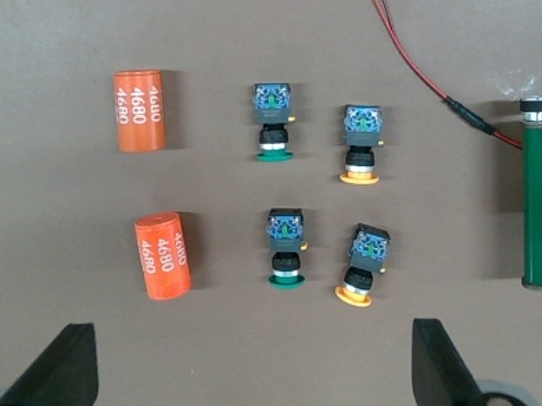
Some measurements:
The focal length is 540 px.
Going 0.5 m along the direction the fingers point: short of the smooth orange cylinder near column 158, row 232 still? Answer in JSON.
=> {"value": false}
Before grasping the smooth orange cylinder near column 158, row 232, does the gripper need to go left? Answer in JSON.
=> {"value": true}
